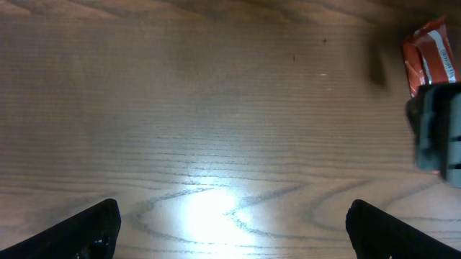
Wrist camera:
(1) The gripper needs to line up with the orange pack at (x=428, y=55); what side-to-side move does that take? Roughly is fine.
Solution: Right 8 inches.
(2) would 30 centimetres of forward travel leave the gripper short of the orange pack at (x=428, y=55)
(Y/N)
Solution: N.
